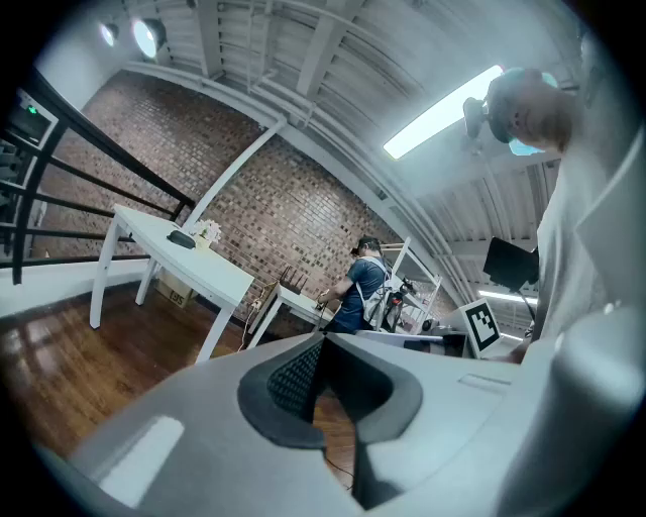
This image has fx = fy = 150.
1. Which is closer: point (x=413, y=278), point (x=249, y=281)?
Point (x=249, y=281)
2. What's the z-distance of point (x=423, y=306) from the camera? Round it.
Roughly 1.8 m
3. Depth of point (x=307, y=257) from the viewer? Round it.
Roughly 1.9 m
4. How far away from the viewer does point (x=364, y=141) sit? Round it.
Roughly 1.7 m
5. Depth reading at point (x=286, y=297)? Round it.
Roughly 1.3 m
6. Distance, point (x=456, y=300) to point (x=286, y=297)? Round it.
Roughly 4.6 m
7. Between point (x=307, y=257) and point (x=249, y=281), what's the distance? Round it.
Roughly 1.0 m
